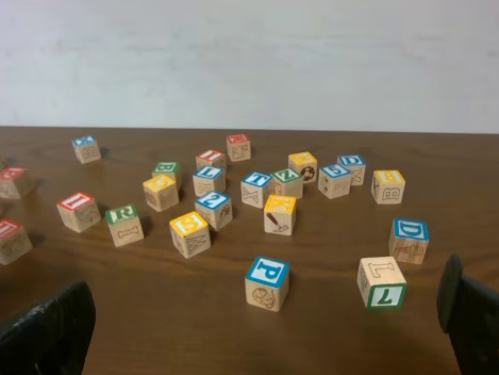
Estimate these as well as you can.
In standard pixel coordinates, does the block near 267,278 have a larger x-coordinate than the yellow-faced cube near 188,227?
yes
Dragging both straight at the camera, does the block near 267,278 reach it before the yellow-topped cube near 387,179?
yes
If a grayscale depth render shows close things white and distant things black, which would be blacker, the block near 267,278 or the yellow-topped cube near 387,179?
the yellow-topped cube
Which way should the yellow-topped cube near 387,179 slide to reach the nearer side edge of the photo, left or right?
right
